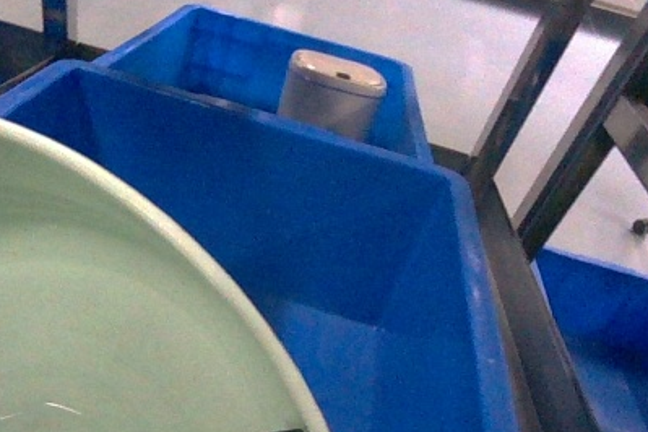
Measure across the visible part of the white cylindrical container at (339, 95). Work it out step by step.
Real size ≈ 12.6 cm
Endpoints: (287, 78), (378, 109)
Size in the image = √((378 - 287)² + (109 - 78)²) = 96 px
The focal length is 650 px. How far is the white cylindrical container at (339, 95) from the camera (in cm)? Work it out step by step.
Distance = focal length · real size / size in the image = 650 · 12.6 / 96 = 85.3 cm
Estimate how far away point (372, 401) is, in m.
0.554
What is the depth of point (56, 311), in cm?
10.7
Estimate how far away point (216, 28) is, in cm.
91.4
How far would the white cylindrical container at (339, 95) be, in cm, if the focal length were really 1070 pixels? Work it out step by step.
Distance = focal length · real size / size in the image = 1070 · 12.6 / 96 = 140.4 cm
